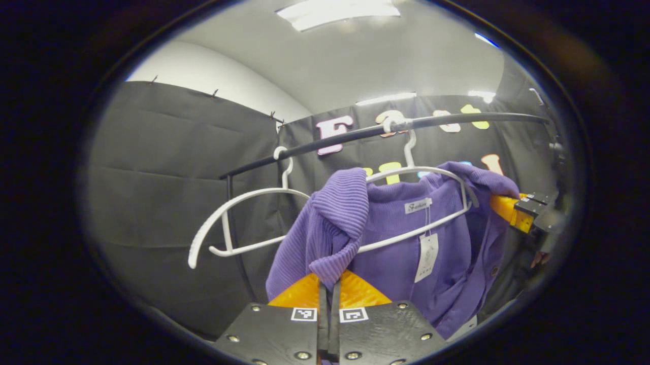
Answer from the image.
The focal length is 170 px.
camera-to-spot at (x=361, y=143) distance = 100.8cm.
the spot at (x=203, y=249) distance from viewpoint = 59.0cm.
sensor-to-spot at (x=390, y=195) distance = 17.9cm.
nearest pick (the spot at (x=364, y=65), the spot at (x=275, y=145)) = The spot at (x=275, y=145).
